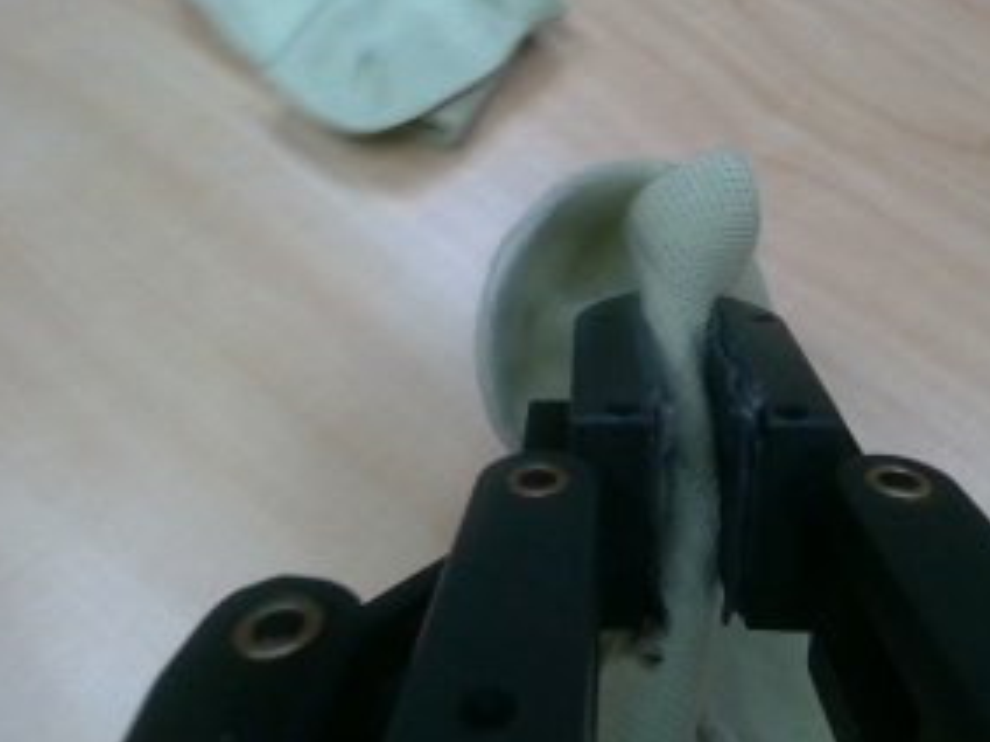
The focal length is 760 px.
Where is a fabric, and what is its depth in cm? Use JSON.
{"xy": [379, 5], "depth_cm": 19.3}
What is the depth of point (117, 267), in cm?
16.9
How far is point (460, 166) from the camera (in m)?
0.187
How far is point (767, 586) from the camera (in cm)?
8.0
